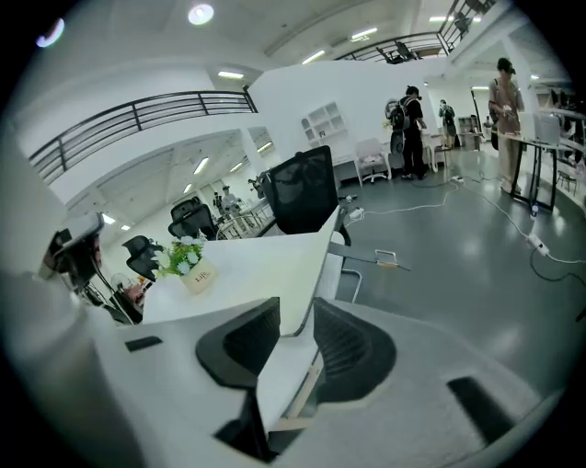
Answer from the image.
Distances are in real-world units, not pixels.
How far apart, point to point, are the spot at column 201, row 281 and the spot at column 212, row 140? Reply in plain English.

Roughly 4.05 m.

What's the camera depth reading for the spot at column 311, row 160? Reply in plain English.

Roughly 0.72 m.

Checking: how far is the spot at column 233, row 262 from the spot at column 210, row 128? Reply in plain English.

Straight line: 3.33 m.

What's the distance from my viewpoint to the spot at column 201, row 281? Reply in plain English.

Approximately 0.38 m.

Compute the depth of the spot at column 210, row 128 in camera coordinates. Reply in plain English.

It's 2.26 m away.

